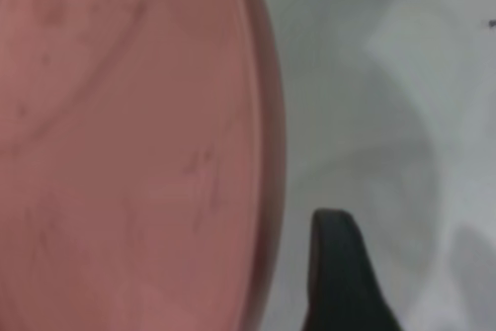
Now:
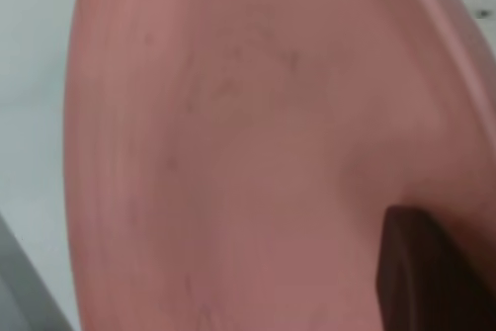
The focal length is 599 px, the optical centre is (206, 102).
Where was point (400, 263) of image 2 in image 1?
on the gripper
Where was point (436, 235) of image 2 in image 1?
on the gripper
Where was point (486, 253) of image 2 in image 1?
on the gripper
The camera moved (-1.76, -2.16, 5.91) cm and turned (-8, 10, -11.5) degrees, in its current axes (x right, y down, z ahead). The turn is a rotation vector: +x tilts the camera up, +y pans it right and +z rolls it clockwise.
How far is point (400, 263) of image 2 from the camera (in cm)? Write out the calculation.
Same point in image 1: it moves with the camera, so can't triangulate
Estimated depth ≈ 10.9 cm
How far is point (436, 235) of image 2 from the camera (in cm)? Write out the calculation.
Same point in image 1: it moves with the camera, so can't triangulate
Estimated depth ≈ 11.0 cm
